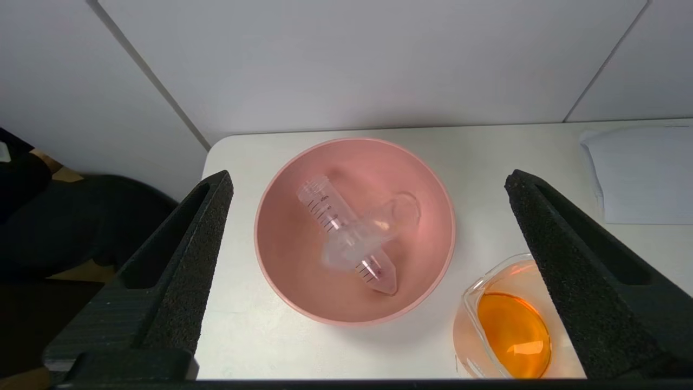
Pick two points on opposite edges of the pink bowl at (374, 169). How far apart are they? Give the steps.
Real size ≈ 14.8 cm
Opposite edges: (255, 231), (455, 231)
Size in the image = 455 - 255 = 200 px
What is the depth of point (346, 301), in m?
0.29
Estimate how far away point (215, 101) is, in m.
0.35
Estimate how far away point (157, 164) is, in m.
0.47
